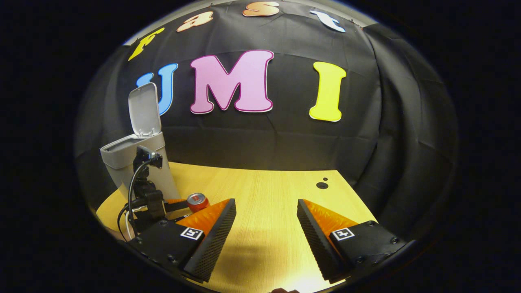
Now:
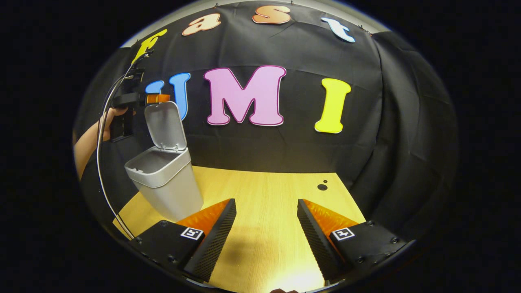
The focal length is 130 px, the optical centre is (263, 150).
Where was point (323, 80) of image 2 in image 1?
[315, 64]
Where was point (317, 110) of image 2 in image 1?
[311, 95]
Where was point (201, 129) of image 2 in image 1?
[184, 120]
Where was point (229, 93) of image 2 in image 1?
[214, 79]
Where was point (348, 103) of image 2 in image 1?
[345, 88]
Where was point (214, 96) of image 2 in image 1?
[198, 83]
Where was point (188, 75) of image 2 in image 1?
[176, 65]
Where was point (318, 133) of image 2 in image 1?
[313, 121]
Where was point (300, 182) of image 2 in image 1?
[296, 180]
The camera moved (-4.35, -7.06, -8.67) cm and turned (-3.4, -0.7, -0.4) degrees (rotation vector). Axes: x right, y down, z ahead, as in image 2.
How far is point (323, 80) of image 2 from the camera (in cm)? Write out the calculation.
In image 1: (315, 64)
Lens distortion: too large to triangulate
Depth by eye ~ 43.7 cm
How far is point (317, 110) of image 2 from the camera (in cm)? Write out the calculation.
In image 1: (311, 95)
Lens distortion: too large to triangulate
Depth by eye ~ 50.9 cm
